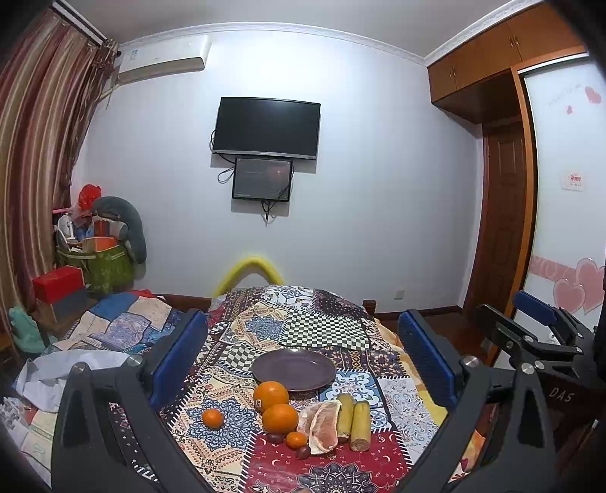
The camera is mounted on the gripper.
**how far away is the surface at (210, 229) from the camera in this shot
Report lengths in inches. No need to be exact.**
63 inches

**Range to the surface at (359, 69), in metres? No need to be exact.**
1.50 metres

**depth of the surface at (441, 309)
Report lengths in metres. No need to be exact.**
2.06 metres

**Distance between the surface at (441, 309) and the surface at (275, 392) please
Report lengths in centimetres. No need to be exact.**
230 centimetres

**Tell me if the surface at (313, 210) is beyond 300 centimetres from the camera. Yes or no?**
no

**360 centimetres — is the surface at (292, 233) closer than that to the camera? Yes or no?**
yes

